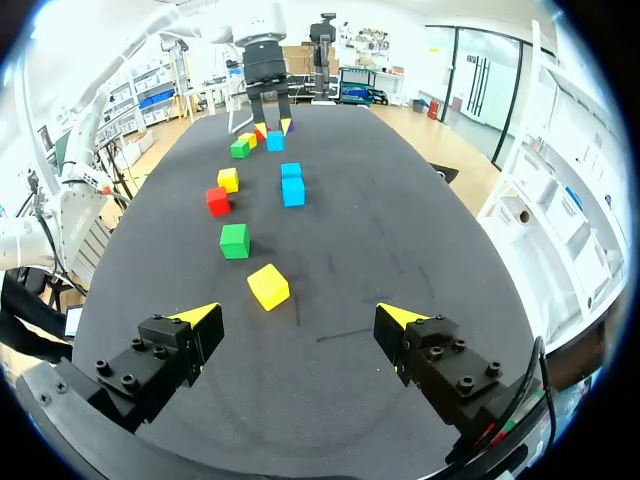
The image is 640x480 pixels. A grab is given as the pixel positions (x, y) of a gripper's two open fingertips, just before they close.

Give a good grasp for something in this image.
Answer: [[218, 247], [258, 245]]

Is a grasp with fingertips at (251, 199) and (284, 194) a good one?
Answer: No

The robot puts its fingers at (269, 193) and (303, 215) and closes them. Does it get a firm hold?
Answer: No

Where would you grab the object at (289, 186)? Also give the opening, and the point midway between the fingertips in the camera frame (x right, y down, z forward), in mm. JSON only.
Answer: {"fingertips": [[276, 197], [310, 194]], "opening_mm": 52, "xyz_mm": [-20, -56, 317]}

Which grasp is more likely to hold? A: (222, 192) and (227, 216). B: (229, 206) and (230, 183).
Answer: A

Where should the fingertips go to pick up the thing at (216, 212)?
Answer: [[204, 210], [236, 200]]

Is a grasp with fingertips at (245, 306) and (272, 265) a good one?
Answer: Yes

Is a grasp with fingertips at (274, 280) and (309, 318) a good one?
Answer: No

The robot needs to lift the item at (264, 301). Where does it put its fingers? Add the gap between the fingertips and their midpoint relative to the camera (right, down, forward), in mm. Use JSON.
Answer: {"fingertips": [[249, 306], [289, 278]], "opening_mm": 53, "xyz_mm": [-38, 62, 212]}

